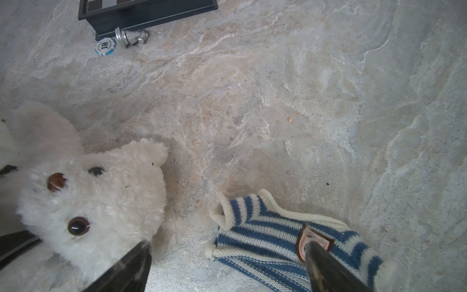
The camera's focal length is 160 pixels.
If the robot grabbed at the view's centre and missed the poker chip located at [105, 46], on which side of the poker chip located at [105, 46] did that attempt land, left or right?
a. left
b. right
b
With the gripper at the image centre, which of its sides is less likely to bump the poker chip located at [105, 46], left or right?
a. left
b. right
b
